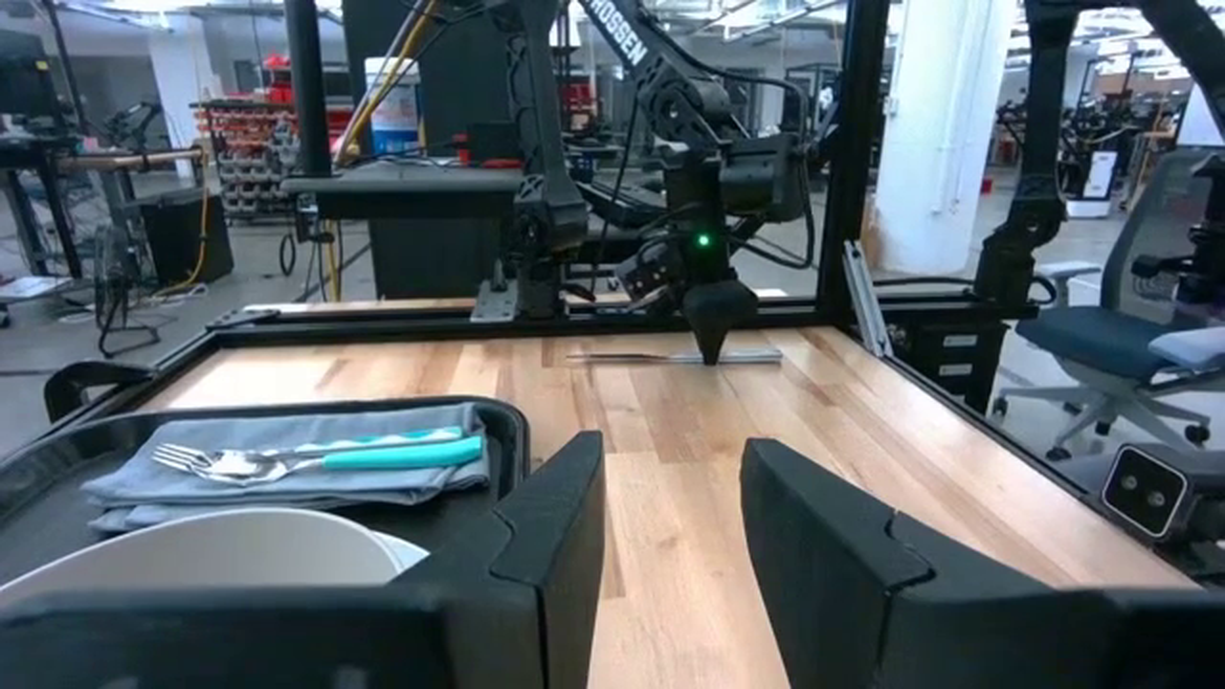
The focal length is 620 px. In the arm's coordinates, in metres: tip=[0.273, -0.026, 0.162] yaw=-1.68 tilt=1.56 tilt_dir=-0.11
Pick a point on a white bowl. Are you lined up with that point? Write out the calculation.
White bowl: pixel (257, 546)
Spot straight below the gripper: below the picture
Offset right in the picture ≈ -0.174 m
Offset up in the picture ≈ 0.134 m
Picture right, in the arm's axes = (cos(yaw), sin(yaw)) = (cos(-1.68), sin(-1.68)) = (-0.109, -0.994)
Picture up, in the arm's axes = (-sin(yaw), cos(yaw)) = (0.994, -0.109)
Move = offset right × picture right + offset up × picture up = -0.174 × (-0.109, -0.994) + 0.134 × (0.994, -0.109) = (0.152, 0.158) m
Goal = tip + move = (0.273, -0.026) + (0.152, 0.158) = (0.425, 0.132) m
Distance to move = √(0.152² + 0.158²) = 0.219 m
Lined up (within 0.02 m)? 0.219 ≥ 0.02, so no
